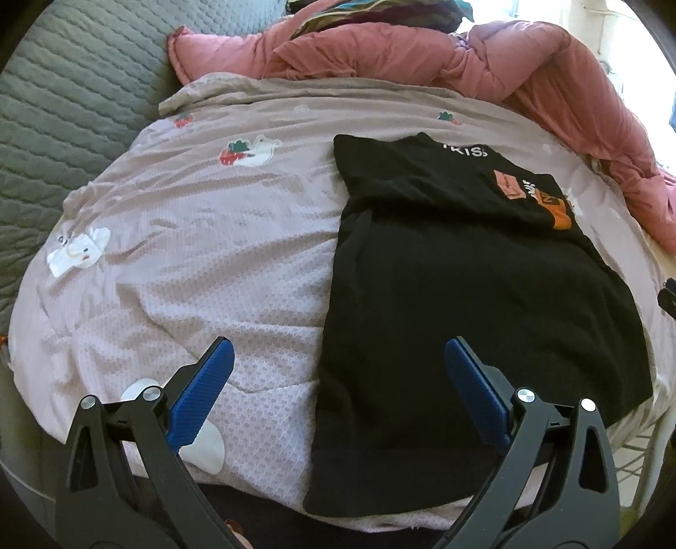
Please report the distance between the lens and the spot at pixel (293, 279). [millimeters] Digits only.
202
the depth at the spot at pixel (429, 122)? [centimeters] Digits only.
42.7
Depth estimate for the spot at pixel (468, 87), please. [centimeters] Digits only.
47.0
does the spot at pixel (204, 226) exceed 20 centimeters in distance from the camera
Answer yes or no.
Yes
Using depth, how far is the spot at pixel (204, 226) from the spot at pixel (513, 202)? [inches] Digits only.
14.9
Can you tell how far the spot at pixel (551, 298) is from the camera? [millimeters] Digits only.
193
